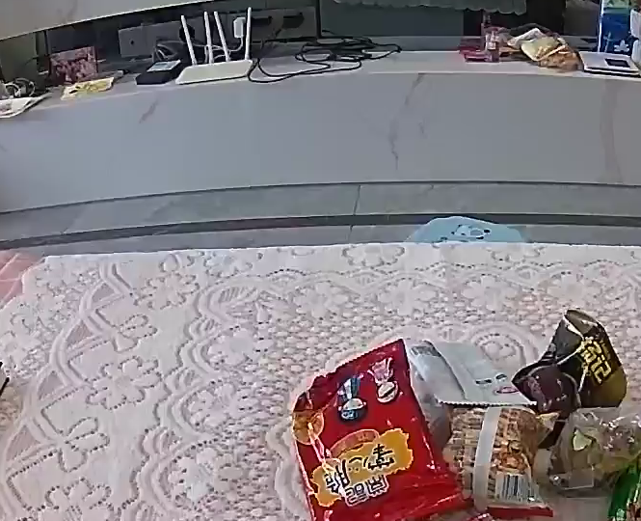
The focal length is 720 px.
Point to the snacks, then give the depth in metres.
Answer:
[494,468], 0.384 metres

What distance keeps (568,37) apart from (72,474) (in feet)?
6.142

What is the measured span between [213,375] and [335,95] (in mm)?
1374

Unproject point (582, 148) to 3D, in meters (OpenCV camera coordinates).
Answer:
(0.668, -0.312, 1.787)

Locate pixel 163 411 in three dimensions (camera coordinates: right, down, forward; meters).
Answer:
(-0.118, 0.107, 0.519)

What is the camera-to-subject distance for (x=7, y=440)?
19.94 inches

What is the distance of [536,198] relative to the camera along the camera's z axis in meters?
1.788

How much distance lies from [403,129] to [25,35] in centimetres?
124.8

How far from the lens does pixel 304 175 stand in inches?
76.16

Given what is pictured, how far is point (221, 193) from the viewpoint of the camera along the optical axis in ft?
6.488

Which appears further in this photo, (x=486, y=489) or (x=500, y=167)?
(x=500, y=167)

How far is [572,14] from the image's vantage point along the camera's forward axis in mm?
1903

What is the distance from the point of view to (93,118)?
6.310ft

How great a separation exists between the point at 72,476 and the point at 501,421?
29.3 cm

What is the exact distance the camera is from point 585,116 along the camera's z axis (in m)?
1.747

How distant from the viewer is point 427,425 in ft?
1.377

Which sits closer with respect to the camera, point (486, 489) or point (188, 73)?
point (486, 489)

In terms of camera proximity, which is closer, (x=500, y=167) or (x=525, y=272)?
(x=525, y=272)
